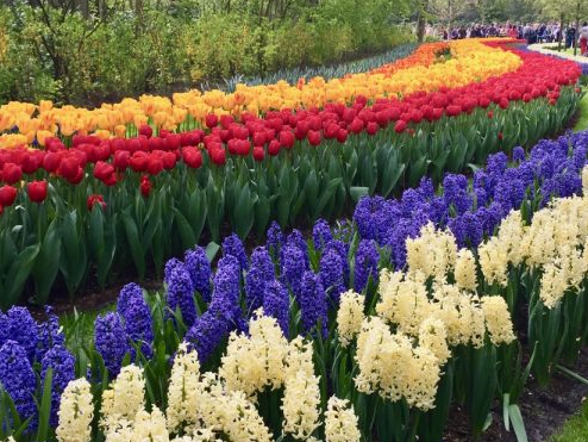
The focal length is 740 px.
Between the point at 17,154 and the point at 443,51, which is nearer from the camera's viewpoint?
the point at 17,154

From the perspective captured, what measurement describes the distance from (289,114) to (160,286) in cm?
220

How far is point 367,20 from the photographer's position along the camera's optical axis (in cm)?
2504

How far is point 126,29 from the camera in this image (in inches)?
458

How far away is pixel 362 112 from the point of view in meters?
6.60

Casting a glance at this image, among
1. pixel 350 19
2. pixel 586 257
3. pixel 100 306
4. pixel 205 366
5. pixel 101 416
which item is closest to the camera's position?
pixel 101 416

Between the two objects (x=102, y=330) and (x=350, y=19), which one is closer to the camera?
(x=102, y=330)

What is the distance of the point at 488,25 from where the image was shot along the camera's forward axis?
2420 inches

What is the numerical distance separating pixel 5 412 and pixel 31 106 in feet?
13.8

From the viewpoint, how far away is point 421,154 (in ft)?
21.8

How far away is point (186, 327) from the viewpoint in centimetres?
287

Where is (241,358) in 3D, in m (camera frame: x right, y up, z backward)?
(-0.15, -0.39, -2.10)

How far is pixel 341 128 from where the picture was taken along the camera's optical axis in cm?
605

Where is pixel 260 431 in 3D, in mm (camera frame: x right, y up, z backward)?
(-86, -539, -1889)

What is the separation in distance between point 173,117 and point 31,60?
13.9 feet

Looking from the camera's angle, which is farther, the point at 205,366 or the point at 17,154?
the point at 17,154

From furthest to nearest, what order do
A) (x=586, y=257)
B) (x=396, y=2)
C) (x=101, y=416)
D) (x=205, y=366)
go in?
(x=396, y=2) > (x=586, y=257) > (x=205, y=366) > (x=101, y=416)

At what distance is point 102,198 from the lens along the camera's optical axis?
4584 mm

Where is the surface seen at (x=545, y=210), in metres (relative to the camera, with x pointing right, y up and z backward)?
(1.26, 0.05, -3.66)

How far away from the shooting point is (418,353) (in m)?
2.21

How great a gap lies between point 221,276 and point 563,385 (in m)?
1.82

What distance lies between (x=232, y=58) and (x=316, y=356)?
11.8m

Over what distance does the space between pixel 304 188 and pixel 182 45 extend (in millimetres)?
7919
